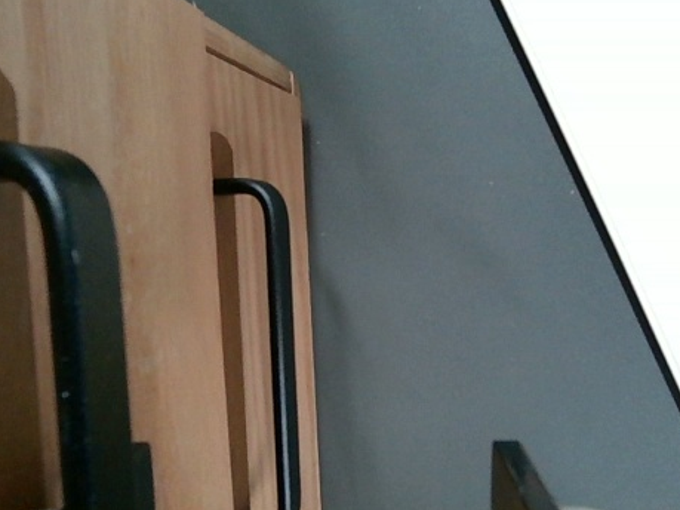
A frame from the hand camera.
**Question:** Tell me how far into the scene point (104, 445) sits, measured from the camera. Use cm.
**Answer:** 10.9 centimetres, roughly.

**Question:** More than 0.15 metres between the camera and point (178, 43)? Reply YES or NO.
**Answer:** YES

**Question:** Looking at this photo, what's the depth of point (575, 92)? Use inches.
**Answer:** Somewhere near 12.9 inches.

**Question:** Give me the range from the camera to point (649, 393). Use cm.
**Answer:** I'd estimate 32.9 centimetres.

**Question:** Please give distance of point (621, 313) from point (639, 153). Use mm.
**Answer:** I'd say 93 millimetres.

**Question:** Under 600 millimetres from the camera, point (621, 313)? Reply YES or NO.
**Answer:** YES

